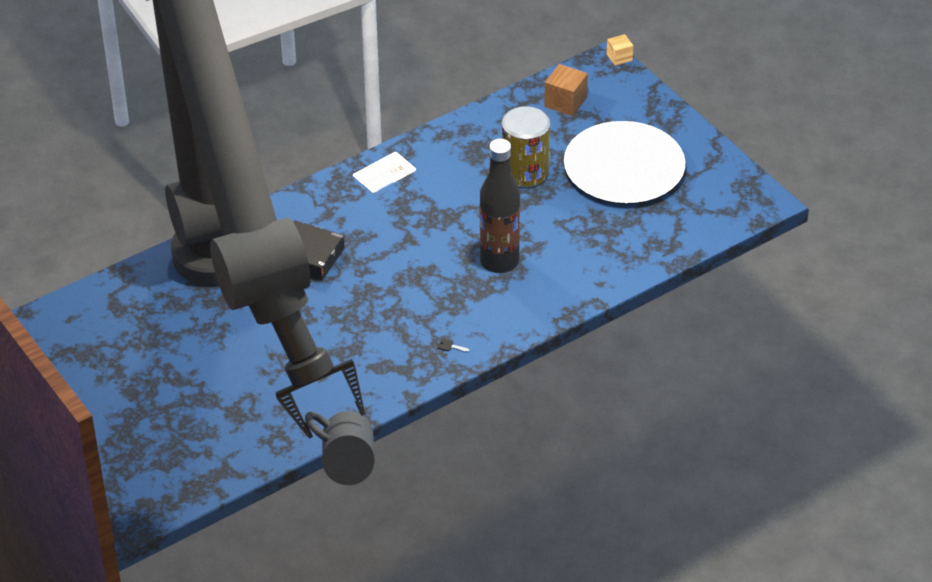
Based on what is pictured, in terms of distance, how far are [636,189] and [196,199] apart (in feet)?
2.291

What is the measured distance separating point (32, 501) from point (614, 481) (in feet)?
3.869

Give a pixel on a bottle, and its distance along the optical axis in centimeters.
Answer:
(499, 212), 357.9 centimeters

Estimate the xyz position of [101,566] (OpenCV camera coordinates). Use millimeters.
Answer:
(-491, 371, 3275)

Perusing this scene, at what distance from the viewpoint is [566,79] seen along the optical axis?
3905mm

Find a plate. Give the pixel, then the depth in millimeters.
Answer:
(624, 161), 3837 millimeters

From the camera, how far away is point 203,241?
3.622 metres

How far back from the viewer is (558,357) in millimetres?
4468

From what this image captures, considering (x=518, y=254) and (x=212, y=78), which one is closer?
(x=212, y=78)

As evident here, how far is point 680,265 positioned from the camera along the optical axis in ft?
12.065

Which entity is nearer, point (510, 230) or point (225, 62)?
point (225, 62)

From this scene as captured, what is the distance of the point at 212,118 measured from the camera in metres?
3.196

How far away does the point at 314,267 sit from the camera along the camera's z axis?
3.645m

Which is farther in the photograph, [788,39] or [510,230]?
[788,39]

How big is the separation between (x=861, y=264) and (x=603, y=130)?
3.125ft

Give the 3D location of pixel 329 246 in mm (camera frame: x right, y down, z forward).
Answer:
(-206, -68, 3670)

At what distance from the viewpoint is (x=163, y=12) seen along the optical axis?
3.287 m

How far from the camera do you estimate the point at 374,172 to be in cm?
382.8

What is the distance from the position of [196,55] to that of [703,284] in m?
1.615
